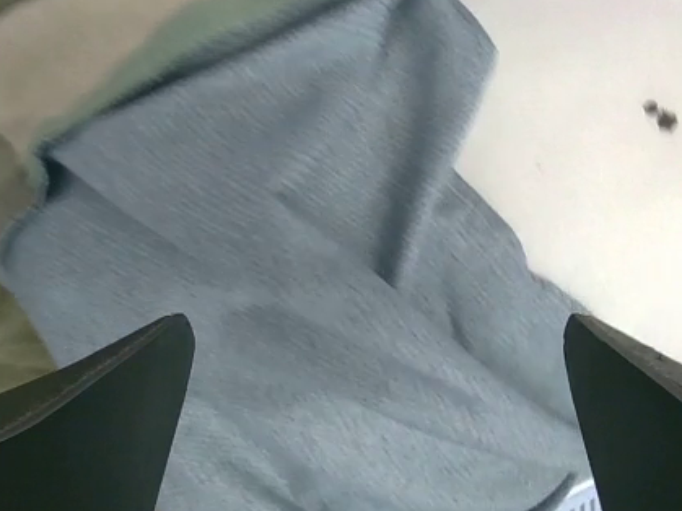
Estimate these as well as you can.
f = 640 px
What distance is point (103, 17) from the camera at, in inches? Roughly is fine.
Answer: 8
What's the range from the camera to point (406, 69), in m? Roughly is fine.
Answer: 0.22
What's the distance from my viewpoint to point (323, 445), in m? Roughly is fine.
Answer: 0.24
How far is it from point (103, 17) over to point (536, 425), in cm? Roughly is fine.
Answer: 22
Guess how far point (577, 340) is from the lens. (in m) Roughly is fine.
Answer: 0.14
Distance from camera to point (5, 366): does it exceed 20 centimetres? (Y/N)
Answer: Y
